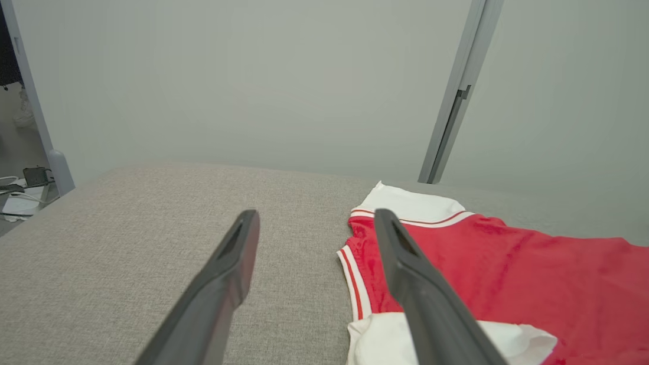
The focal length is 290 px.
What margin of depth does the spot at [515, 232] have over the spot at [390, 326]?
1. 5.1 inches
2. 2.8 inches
1
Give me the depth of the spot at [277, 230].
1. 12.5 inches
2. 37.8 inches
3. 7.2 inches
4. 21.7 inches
1
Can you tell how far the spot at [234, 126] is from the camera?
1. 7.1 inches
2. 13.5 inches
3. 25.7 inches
3
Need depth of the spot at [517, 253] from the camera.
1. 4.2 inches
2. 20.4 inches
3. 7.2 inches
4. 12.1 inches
4
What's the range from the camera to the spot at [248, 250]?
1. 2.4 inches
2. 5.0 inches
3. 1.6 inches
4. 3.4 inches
4
